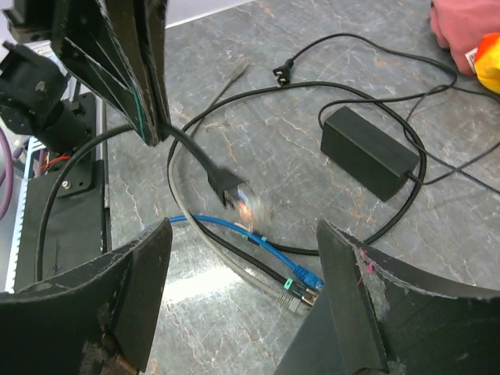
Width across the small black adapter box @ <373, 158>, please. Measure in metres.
I'd put it at 0.062 m.
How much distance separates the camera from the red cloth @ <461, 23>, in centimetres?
39.1 cm from the camera.
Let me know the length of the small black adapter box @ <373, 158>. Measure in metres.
Roughly 0.107 m at its longest.
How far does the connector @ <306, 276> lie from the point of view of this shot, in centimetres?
Its depth is about 31.3 cm.
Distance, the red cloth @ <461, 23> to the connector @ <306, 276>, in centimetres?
Estimated: 38.1 cm.
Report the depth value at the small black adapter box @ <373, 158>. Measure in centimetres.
About 31.9 cm.
